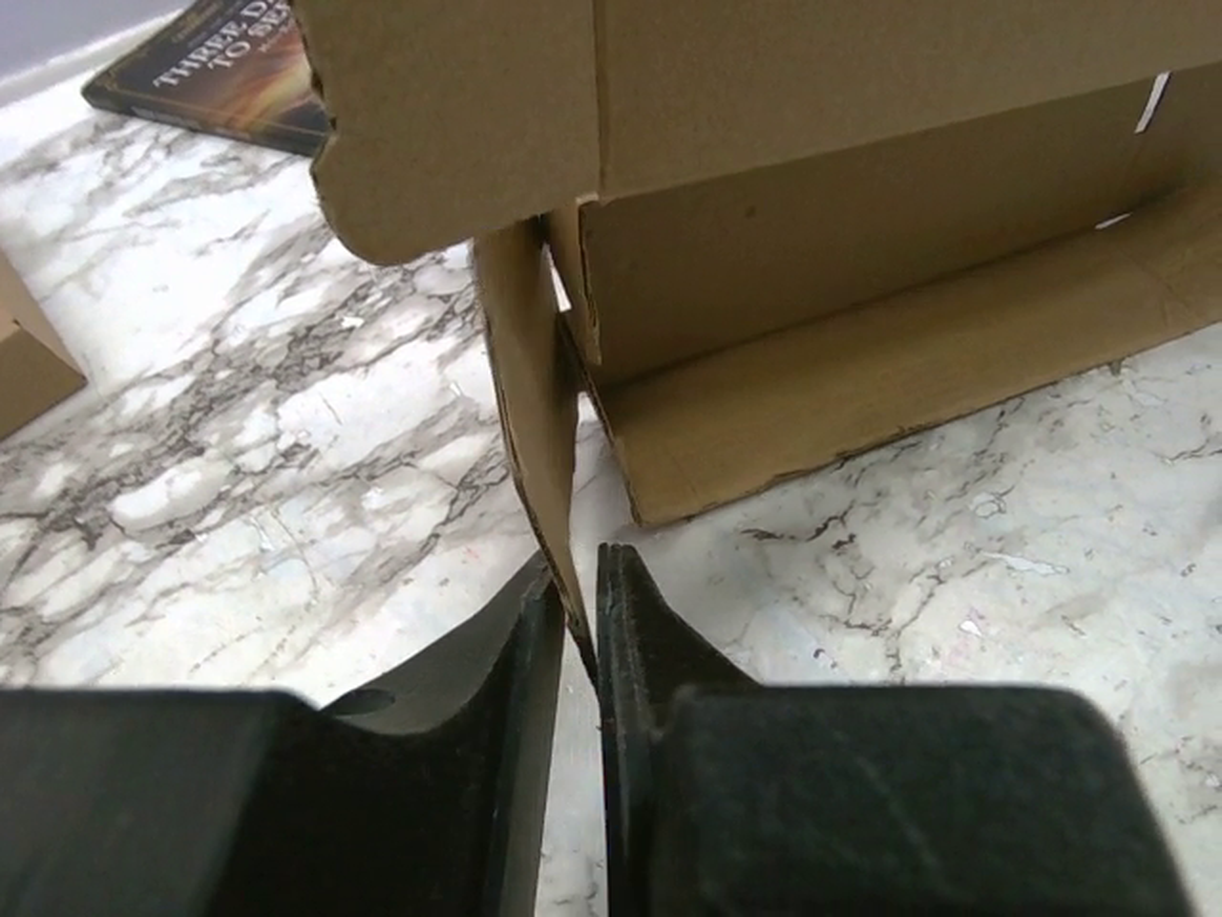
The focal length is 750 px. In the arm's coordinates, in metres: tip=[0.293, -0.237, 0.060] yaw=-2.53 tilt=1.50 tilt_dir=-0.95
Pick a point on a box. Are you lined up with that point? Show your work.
Box: at (829, 247)
Going straight down, the gripper lands at: (581, 561)
Error right in the image ≈ 0.064 m
Error up in the image ≈ 0.089 m
Image right, in the arm's axes = (cos(yaw), sin(yaw)) = (cos(-2.53), sin(-2.53)) = (-0.819, -0.574)
Image up, in the arm's axes = (-sin(yaw), cos(yaw)) = (0.574, -0.819)
Move = error right × image right + error up × image up = 0.064 × (-0.819, -0.574) + 0.089 × (0.574, -0.819) = (-0.001, -0.110) m
New position = tip + move = (0.293, -0.237) + (-0.001, -0.110) = (0.292, -0.347) m
Length of the move = √((-0.001)² + (-0.110)²) = 0.110 m
Lined up (within 0.02 m)? 0.110 ≥ 0.02, so no
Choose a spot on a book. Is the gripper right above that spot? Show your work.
Book: at (222, 71)
Going straight down, the gripper lands at: (581, 561)
Error right in the image ≈ -0.196 m
Error up in the image ≈ 0.311 m
Image right, in the arm's axes = (cos(yaw), sin(yaw)) = (cos(-2.53), sin(-2.53)) = (-0.819, -0.574)
Image up, in the arm's axes = (-sin(yaw), cos(yaw)) = (0.574, -0.819)
Move = error right × image right + error up × image up = -0.196 × (-0.819, -0.574) + 0.311 × (0.574, -0.819) = (0.339, -0.142) m
New position = tip + move = (0.293, -0.237) + (0.339, -0.142) = (0.632, -0.379) m
Length of the move = √(0.339² + (-0.142)²) = 0.368 m
Lined up (within 0.02 m)? 0.368 ≥ 0.02, so no
